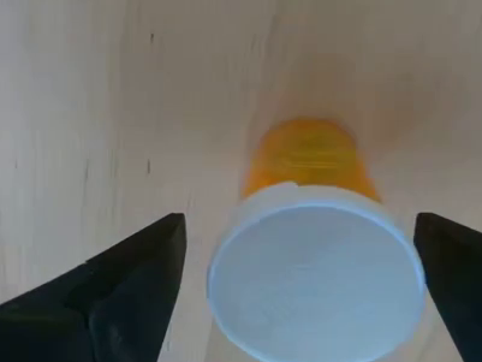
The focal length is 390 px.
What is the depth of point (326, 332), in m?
0.083
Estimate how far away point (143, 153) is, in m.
0.141
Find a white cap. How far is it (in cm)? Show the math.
Location: (316, 282)
Edge pixels: (210, 269), (423, 289)
Size in pixels = √((423 − 210)² + (289 − 269)²) = 214 px
Actual size ≈ 4.3 cm
Distance from the camera = focal length × actual size ÷ size in pixels = 390 × 4.3 ÷ 214 = 7.8 cm
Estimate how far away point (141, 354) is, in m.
0.082
